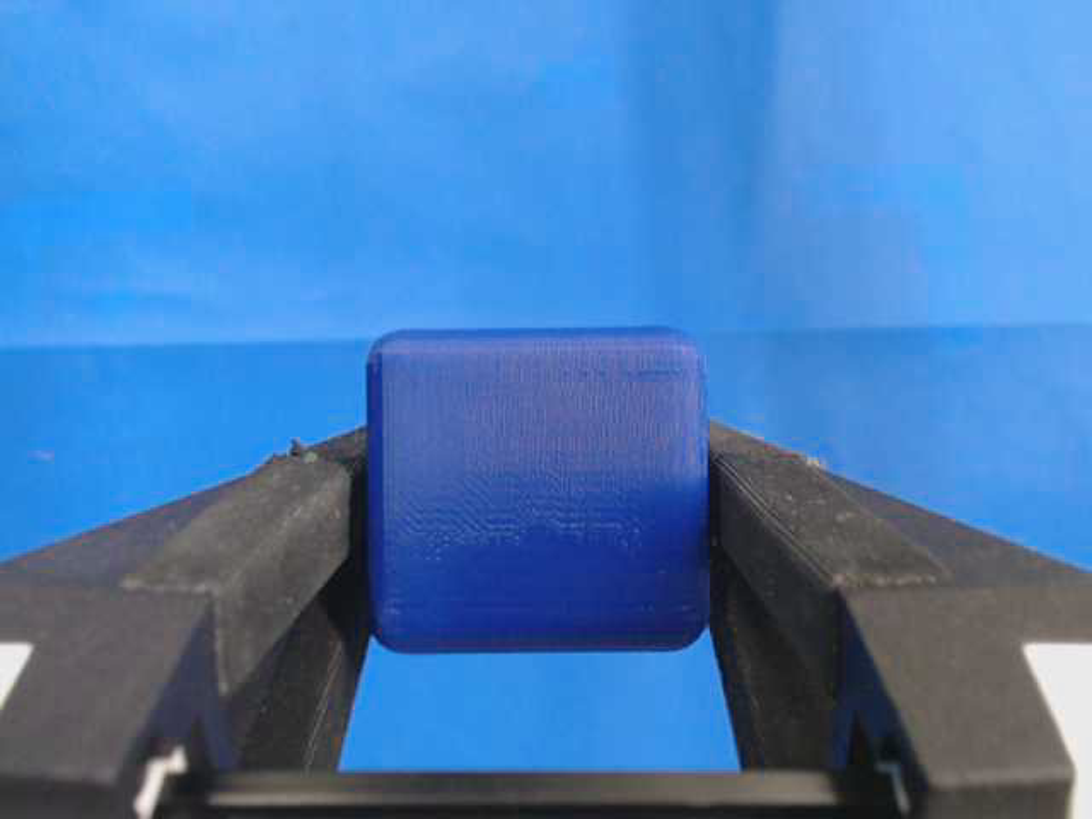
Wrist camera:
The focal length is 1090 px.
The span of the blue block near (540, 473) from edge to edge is 4.2 cm.
